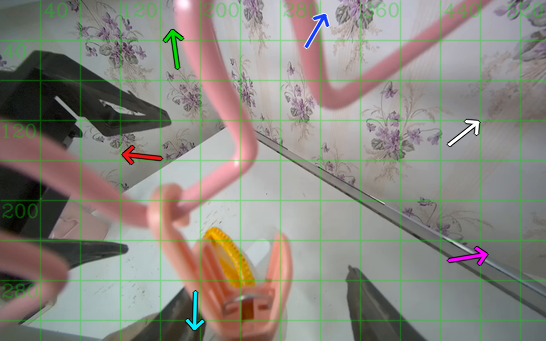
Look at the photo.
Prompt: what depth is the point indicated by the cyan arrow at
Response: 8.0 cm

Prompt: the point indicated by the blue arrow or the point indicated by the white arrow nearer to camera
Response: the point indicated by the white arrow

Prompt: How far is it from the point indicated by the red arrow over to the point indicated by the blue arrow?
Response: 60.9 cm

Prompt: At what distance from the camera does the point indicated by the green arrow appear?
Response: 51.3 cm

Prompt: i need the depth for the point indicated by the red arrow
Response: 55.9 cm

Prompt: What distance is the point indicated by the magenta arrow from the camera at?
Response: 31.5 cm

